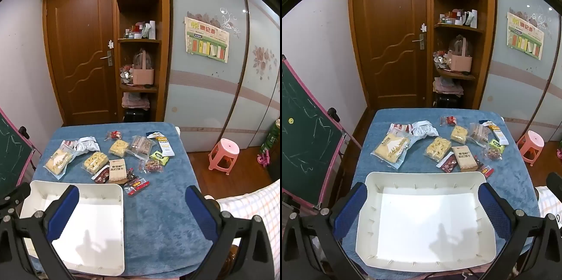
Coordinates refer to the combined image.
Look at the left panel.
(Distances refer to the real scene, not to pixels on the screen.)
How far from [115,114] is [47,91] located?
96.5cm

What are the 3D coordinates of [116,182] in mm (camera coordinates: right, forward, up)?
(-73, 392, -132)

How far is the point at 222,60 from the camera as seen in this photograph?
762mm

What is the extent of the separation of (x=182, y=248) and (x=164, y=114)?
0.986 meters

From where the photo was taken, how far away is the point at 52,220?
58mm

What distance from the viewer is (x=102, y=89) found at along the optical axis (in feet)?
4.910

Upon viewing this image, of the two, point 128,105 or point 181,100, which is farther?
point 128,105

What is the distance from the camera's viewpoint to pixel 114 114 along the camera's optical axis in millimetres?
1742

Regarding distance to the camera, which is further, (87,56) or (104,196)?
(87,56)

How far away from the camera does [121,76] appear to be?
1.256 metres

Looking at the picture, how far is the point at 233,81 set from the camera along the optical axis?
2.901 ft

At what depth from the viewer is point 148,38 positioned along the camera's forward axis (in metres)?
0.776

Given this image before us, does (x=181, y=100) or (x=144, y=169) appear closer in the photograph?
(x=144, y=169)

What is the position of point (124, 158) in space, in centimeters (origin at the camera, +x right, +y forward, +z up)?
(-5.9, 50.7, -7.2)

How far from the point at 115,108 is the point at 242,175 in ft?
6.095

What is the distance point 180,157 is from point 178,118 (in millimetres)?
691

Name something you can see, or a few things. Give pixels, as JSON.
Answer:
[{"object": "checked cloth", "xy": [261, 207]}, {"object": "pink stool", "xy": [224, 156]}]

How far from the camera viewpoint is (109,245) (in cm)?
26.4
